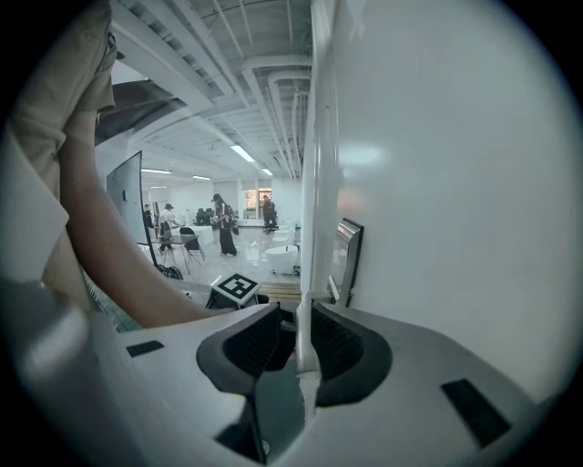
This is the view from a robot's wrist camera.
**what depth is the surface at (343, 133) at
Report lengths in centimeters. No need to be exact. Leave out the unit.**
19

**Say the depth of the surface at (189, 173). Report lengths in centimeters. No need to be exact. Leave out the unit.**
322

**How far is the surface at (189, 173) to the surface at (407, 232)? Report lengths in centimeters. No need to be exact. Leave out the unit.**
481

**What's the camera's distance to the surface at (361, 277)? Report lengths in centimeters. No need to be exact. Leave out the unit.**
15

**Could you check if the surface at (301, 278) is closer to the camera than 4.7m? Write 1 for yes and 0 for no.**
1

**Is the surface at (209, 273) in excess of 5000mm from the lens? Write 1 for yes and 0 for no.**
0

